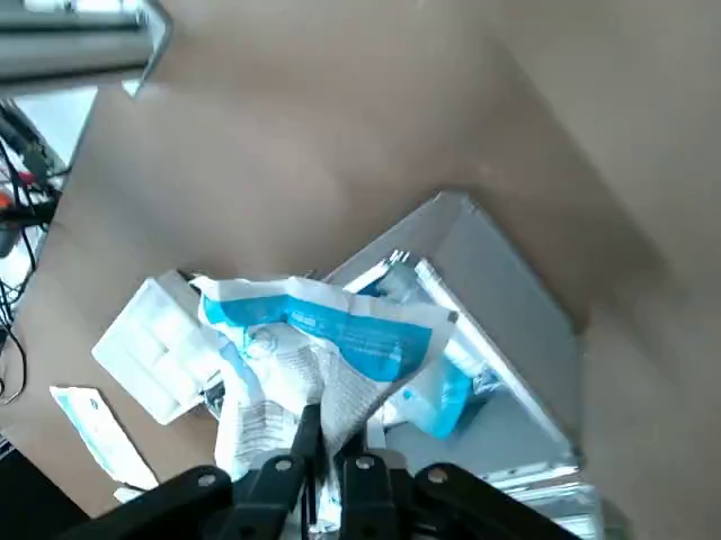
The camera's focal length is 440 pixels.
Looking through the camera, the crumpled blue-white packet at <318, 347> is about 14 cm away.
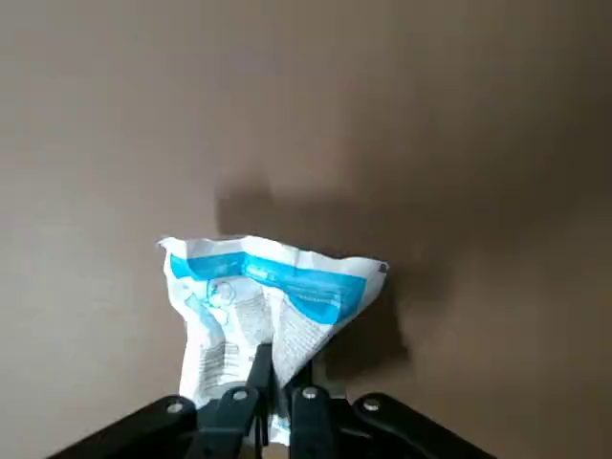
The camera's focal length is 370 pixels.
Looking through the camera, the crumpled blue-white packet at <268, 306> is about 14 cm away.
